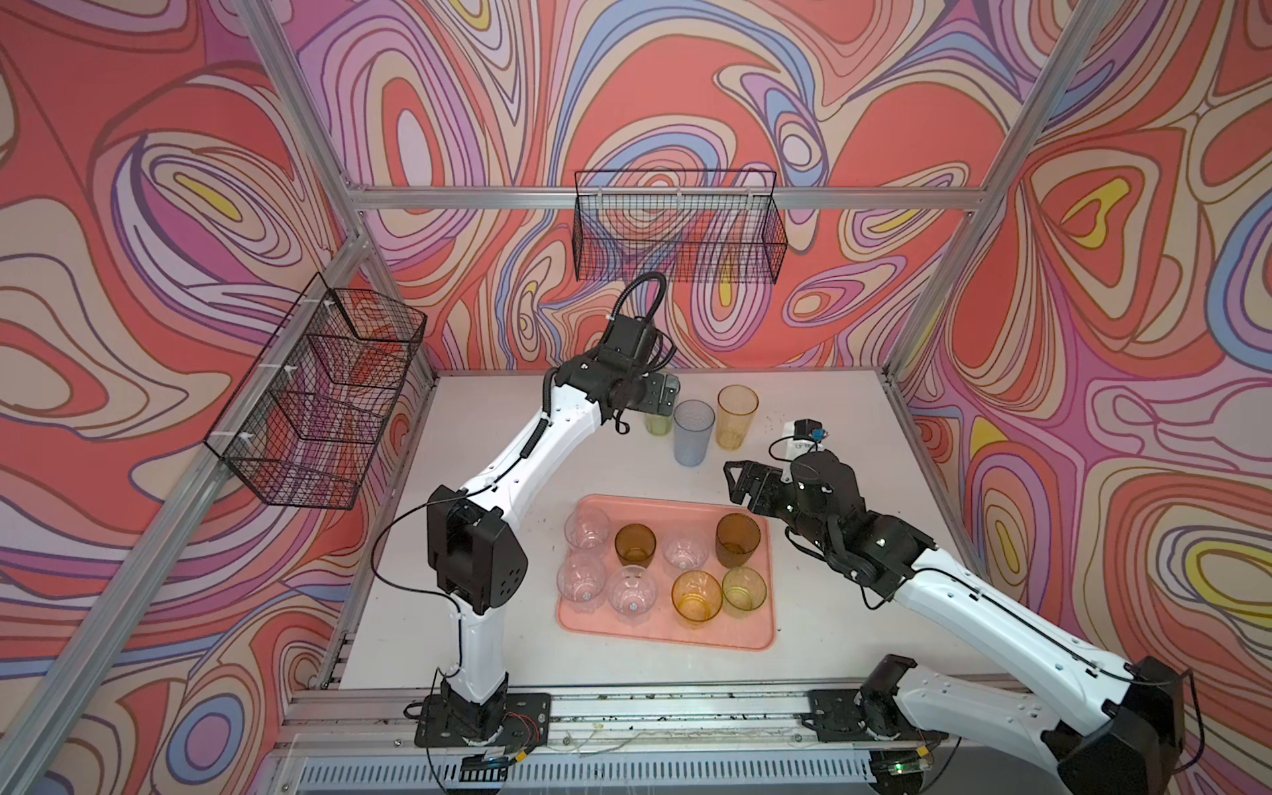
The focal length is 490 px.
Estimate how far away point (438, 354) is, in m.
1.223
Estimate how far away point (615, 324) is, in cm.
65.4
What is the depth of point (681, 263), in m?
1.056
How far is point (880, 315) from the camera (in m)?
1.151
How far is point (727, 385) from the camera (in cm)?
101.2
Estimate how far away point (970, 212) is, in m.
0.934
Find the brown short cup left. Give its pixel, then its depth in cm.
(635, 541), 87.2 cm
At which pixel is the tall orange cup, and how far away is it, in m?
(737, 404), 0.989 m
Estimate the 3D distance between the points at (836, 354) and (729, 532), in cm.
63.1
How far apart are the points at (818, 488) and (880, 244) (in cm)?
70.5
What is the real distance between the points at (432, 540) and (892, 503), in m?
0.887
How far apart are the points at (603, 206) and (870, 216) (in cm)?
53.3
